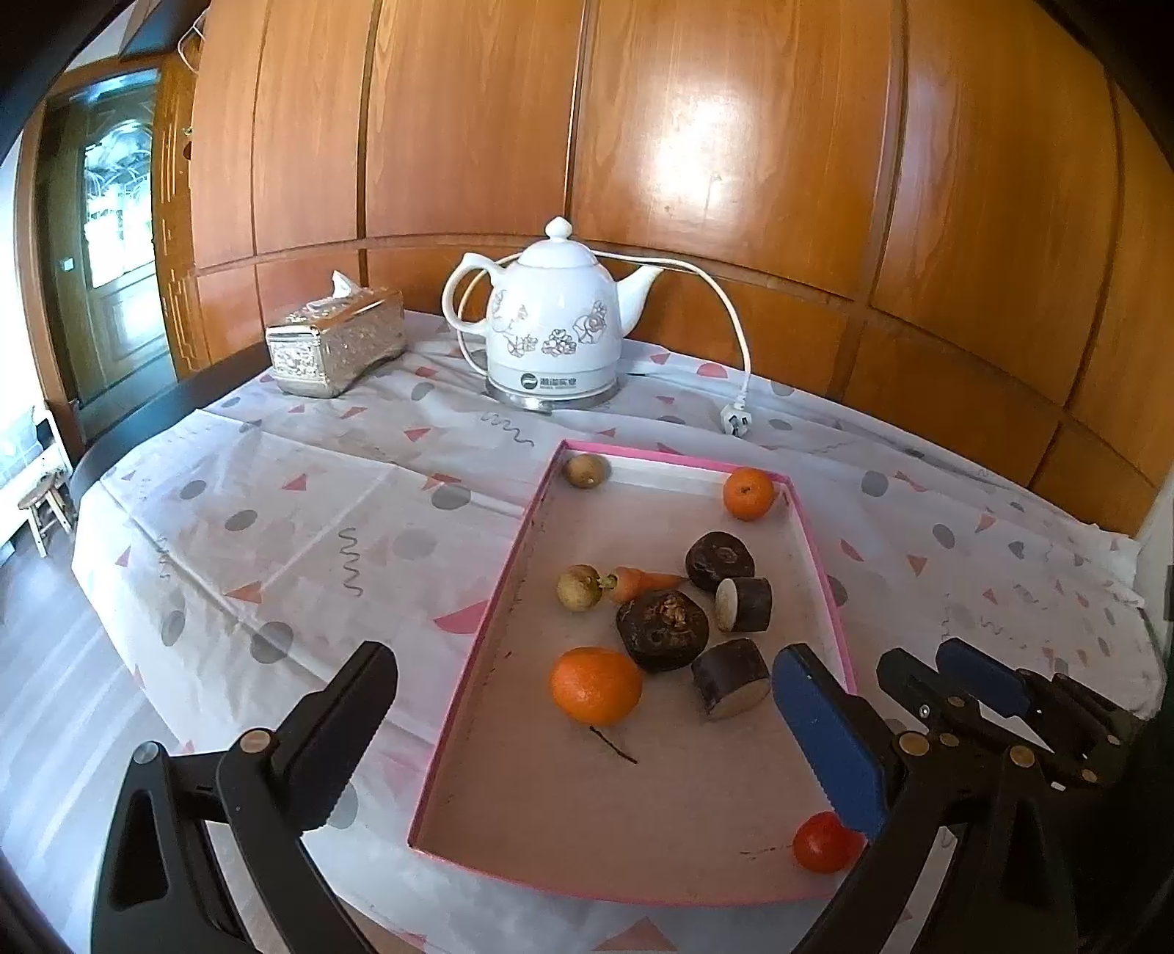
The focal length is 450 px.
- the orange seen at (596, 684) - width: 40 millimeters
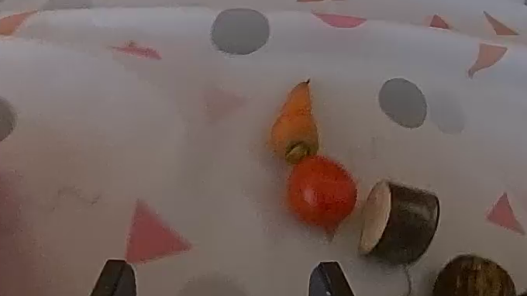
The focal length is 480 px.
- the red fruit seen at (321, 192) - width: 30 millimeters
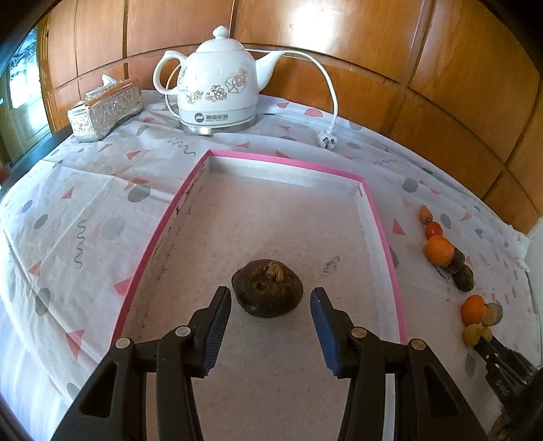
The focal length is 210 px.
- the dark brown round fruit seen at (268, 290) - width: 41 millimeters
